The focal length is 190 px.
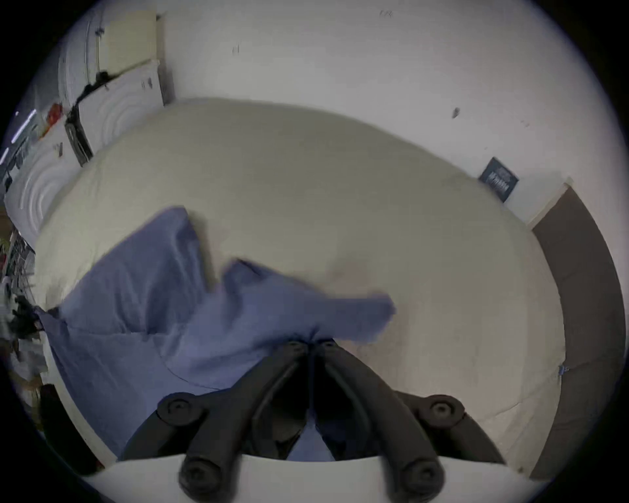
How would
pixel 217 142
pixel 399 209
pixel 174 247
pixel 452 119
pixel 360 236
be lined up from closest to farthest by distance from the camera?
pixel 174 247 → pixel 360 236 → pixel 399 209 → pixel 217 142 → pixel 452 119

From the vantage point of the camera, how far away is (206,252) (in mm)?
206

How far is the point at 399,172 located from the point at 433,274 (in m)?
0.26

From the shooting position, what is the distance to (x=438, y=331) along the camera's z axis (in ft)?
0.61

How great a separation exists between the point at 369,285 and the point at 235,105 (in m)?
0.85

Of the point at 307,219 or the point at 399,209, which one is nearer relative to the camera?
the point at 307,219

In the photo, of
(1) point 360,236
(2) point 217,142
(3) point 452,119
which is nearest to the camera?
(1) point 360,236

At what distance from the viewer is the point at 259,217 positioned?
248 millimetres

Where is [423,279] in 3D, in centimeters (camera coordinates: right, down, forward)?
(14.9, 3.7, 22.5)

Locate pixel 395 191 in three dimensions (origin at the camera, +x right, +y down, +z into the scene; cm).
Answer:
(15.6, -11.6, 32.5)

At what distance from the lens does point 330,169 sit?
1.095ft

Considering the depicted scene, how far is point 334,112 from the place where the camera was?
0.61 metres

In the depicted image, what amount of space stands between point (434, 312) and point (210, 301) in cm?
26.5

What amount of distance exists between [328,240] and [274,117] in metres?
0.52

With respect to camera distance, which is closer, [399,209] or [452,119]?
[399,209]

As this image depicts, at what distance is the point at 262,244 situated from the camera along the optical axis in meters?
0.23

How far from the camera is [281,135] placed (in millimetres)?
404

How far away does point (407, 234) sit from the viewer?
0.27m

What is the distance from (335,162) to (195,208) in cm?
27.7

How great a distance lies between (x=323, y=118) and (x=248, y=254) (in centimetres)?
57.4

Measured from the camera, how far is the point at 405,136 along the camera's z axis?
1.880 ft

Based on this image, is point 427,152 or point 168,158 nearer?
point 168,158

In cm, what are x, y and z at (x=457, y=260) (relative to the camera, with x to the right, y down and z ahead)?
(23.7, 1.5, 25.1)
